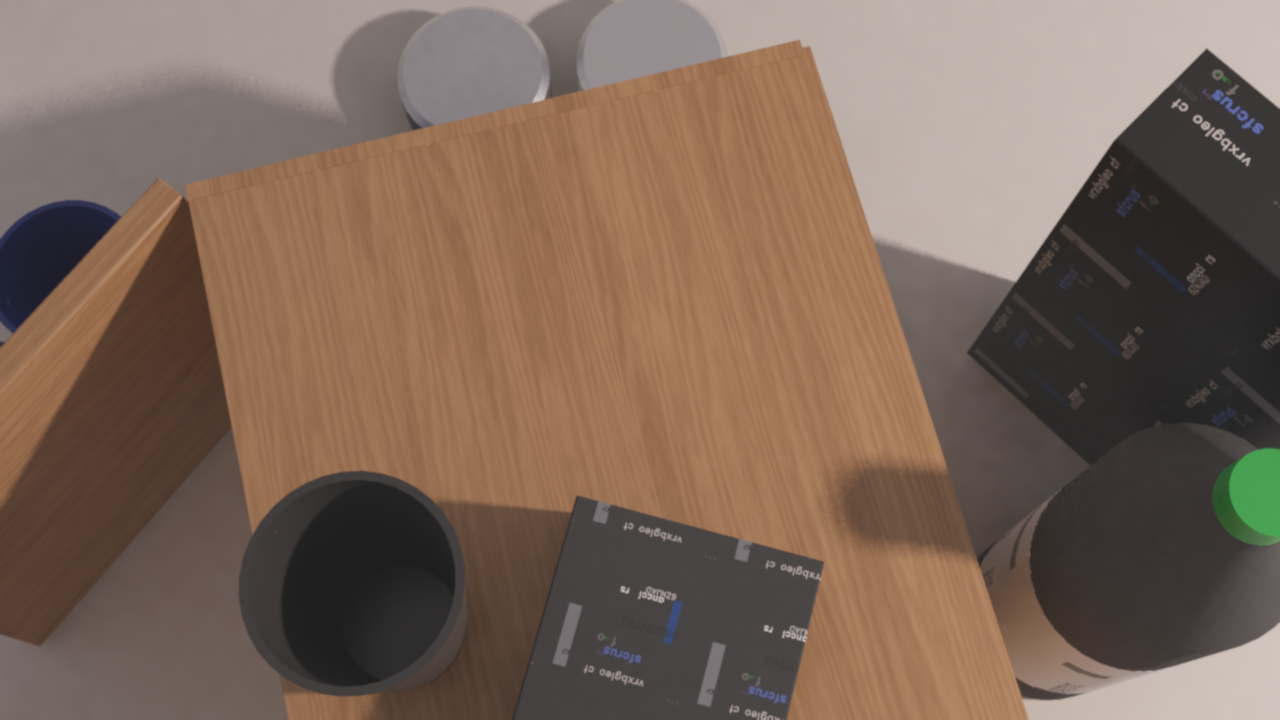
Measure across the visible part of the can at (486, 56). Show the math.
Physical size ≈ 8.2 cm
Edges: (397, 78), (541, 44)
Apparent size = √((541 - 397)² + (78 - 44)²) = 148 px
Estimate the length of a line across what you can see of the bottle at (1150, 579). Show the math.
Physical size ≈ 8.7 cm
Edges: (1111, 449), (1176, 664)
Apparent size = √((1176 - 1111)² + (664 - 449)²) = 225 px
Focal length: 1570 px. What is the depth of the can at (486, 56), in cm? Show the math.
Depth = focal length · physical size / apparent size = 1570 · 8.2 / 148 = 87.0 cm
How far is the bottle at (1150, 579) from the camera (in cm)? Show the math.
Depth = focal length · physical size / apparent size = 1570 · 8.7 / 225 = 60.7 cm
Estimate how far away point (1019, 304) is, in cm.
76.2
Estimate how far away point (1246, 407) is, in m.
0.664
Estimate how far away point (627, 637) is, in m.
0.557
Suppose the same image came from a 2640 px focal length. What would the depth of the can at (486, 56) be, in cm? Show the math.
Depth = focal length · physical size / apparent size = 2640 · 8.2 / 148 = 146.3 cm
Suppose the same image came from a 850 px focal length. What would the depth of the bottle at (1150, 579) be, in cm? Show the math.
Depth = focal length · physical size / apparent size = 850 · 8.7 / 225 = 32.9 cm
